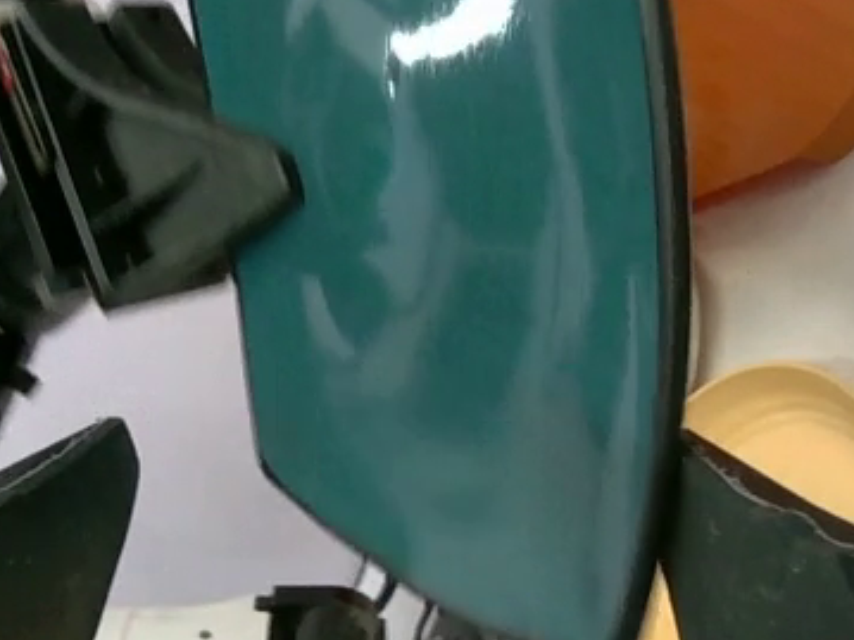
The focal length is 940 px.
<question>how much left or right till im lined up with the beige plate at pixel (788, 419)</question>
<answer>0.164 m to the right.</answer>
<question>How far does the blue plate at pixel (469, 53) sit to either side of the jaws?</question>
<answer>0.012 m to the right.</answer>
<question>Ignoring left-right and up-down, how far ahead of the fingers along the approach axis is the beige plate at pixel (788, 419)?</question>
<answer>0.154 m.</answer>
<question>Along the direction of approach, how far does the blue plate at pixel (469, 53) lie ahead of the tips?</question>
<answer>0.057 m.</answer>
